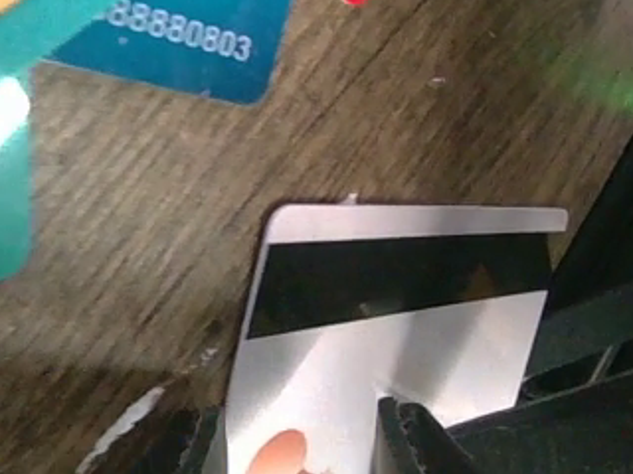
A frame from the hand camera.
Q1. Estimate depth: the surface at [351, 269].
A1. 11.0 centimeters

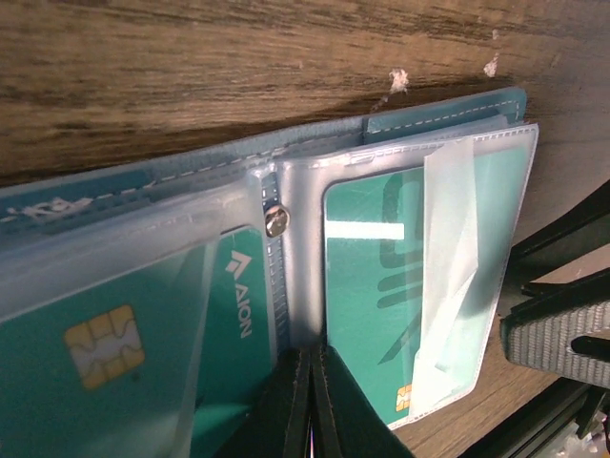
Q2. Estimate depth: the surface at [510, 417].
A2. 26.2 centimeters

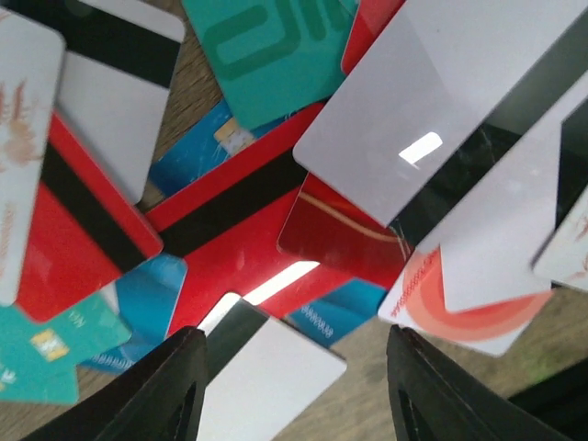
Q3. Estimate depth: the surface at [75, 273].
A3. 11.3 centimeters

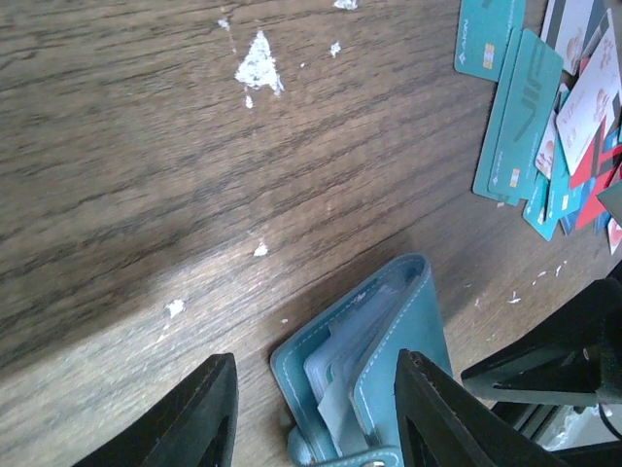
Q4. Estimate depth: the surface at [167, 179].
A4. 10.7 centimeters

